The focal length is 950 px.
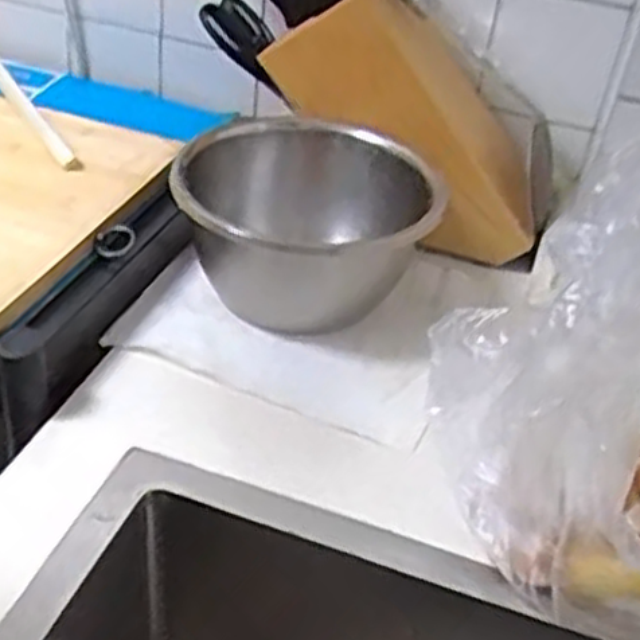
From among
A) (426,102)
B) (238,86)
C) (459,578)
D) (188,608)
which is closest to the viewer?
(459,578)

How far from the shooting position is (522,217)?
2.504ft

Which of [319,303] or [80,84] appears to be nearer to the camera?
[319,303]

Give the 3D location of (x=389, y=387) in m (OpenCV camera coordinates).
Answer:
(0.046, 0.046, 0.639)

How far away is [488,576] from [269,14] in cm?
50.8

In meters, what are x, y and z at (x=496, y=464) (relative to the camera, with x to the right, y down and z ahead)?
(0.093, 0.077, 0.502)

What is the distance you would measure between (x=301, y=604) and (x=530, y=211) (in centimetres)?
36.1

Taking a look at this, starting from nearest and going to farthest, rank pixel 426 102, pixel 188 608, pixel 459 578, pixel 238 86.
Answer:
1. pixel 459 578
2. pixel 188 608
3. pixel 426 102
4. pixel 238 86

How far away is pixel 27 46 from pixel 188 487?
560 mm

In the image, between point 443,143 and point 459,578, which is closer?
point 459,578

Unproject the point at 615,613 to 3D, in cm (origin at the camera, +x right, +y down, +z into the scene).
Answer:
(15.8, 15.8, 51.0)

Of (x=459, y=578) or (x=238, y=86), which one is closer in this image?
(x=459, y=578)

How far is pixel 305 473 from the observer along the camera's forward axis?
1.939ft

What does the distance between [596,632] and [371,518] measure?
13.9 cm

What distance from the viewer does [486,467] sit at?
50.9 centimetres

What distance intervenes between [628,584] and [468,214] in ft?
1.148

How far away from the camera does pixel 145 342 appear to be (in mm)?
661

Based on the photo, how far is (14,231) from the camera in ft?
2.096

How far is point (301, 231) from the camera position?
688 mm

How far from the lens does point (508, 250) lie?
0.781 meters

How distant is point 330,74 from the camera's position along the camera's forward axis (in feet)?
2.532

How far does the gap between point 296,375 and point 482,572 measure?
0.628 feet

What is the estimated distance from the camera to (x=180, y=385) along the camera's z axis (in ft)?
2.069
